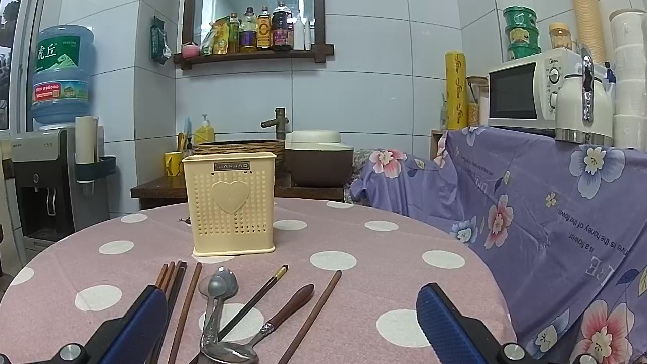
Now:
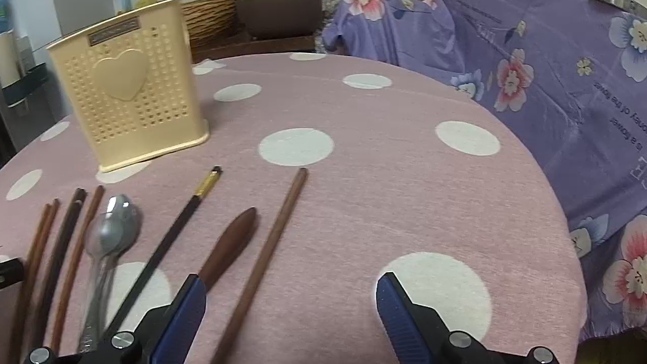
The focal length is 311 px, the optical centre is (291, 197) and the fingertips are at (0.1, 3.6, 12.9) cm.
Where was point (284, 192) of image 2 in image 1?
[328, 281]
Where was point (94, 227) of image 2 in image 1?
[207, 281]
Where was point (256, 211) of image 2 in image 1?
[313, 287]
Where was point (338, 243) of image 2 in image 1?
[358, 304]
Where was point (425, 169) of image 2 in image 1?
[411, 276]
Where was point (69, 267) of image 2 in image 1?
[185, 300]
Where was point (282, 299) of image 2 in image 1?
[328, 324]
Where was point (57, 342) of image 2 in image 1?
[180, 335]
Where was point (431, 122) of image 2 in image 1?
[420, 251]
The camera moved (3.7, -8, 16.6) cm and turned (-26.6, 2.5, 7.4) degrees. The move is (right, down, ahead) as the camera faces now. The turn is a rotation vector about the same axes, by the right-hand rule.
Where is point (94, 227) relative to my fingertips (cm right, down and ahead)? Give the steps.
Match in image 1: (207, 281)
Lens distortion: too large to triangulate
Depth by eye ≈ 20.8 cm
Right of the camera ≈ -15.4 cm
Down from the camera ≈ 2.3 cm
Offset = (right, down, depth) - fingertips = (-15.4, 2.3, 20.8) - (0.1, 3.6, 12.9) = (-15.5, -1.3, 7.9) cm
Is that point where the fingertips would close? no
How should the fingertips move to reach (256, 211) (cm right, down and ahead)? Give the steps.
Match in image 1: (313, 287)
Lens distortion: small
Corrected for the turn = (313, 287) rotated by (26.6, -2.5, -7.4) degrees = (301, 137)
Shift in y = 137 - 211 = -74 px
Pixels from centre = 137 - 197 = -60 px
Depth = (focal length * move down - pixels from centre * move ahead) / shift = (311 * (-8) - (-60) * 16.6) / (-74) = (-2488 - (-996)) / (-74) = -1492 / (-74) = 20.2 cm
Right of the camera = (x - centre x) * depth / focal length = (256 - 291) * 20.2 / 311 = -2.3 cm
Down from the camera = (y - centre y) * depth / focal length = (211 - 197) * 20.2 / 311 = 0.9 cm
Offset = (right, down, depth) - fingertips = (-2.3, 0.9, 20.2) - (0.1, 3.6, 12.9) = (-2.4, -2.7, 7.3) cm
Is that point where the fingertips would close? no
